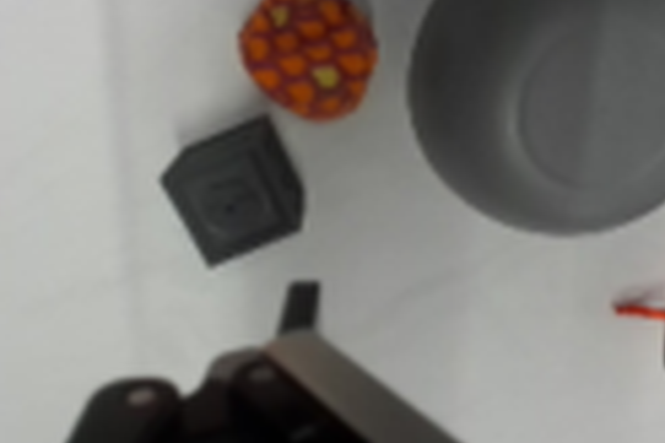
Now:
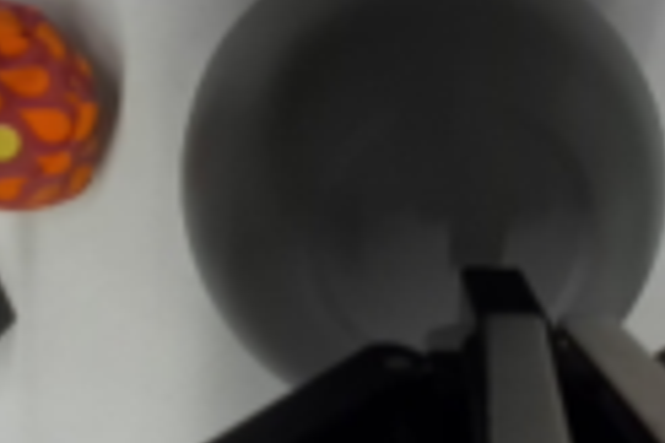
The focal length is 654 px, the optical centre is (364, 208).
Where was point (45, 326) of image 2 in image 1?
[324, 199]
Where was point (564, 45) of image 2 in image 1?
out of view
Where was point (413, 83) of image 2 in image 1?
[575, 15]
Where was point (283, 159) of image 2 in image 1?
[498, 69]
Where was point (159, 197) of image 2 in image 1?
[394, 107]
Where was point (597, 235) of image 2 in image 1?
out of view
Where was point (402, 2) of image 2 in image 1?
out of view
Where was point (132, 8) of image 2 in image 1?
out of view
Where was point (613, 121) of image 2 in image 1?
out of view
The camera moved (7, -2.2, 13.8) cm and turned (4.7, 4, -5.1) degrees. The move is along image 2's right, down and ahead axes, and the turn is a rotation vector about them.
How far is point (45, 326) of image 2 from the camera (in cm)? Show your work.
Match in image 1: (324, 199)
Lens distortion: small
Without the rotation = (324, 199) rotated by (-4.7, -4, 5.1) degrees = (276, 247)
Disparity in x = 276 - 45 = 231 px
Pixels from centre = 276 - 364 = -88 px
Depth = (focal length · move right - pixels from centre · move ahead) / disparity = (654 · 7 - (-88) · 13.8) / 231 = (4578 - (-1214.4)) / 231 = 5792.4 / 231 = 25.1 cm
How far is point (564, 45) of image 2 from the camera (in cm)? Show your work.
Match in image 1: out of view, so can't triangulate
Estimated depth ≈ 18.9 cm
